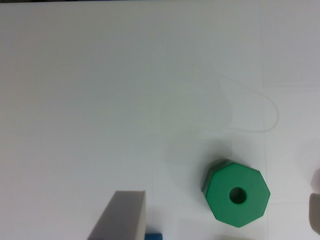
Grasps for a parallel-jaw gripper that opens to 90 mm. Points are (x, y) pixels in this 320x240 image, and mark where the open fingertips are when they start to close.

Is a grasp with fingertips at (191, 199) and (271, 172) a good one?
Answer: Yes

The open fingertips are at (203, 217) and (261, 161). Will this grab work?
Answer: Yes

